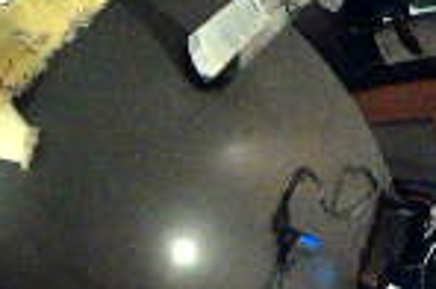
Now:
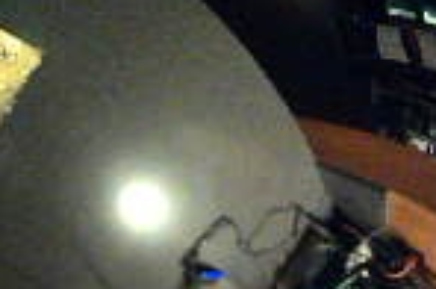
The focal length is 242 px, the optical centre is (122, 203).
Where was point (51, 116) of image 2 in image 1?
[126, 45]
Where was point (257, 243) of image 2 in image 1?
[342, 202]
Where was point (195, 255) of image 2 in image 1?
[285, 216]
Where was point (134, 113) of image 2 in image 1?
hidden
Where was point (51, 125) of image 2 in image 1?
[126, 52]
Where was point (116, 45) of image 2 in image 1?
[175, 4]
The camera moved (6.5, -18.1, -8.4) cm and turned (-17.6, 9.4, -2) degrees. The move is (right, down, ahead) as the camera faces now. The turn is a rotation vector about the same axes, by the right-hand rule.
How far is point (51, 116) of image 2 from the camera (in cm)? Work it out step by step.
Same point in image 1: (126, 45)
Lens distortion: too large to triangulate
Depth by eye ≈ 29.0 cm
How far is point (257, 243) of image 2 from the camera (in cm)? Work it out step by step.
Same point in image 1: (342, 202)
Lens distortion: too large to triangulate
Depth by eye ≈ 48.6 cm
